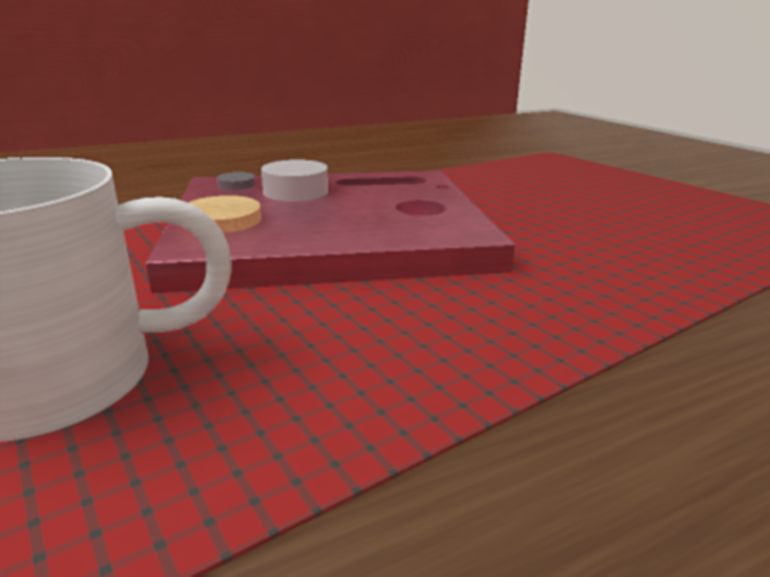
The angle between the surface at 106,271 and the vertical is 0°.
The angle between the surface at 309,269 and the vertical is 0°.
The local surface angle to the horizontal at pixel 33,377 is 90°.
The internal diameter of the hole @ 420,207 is 4cm.
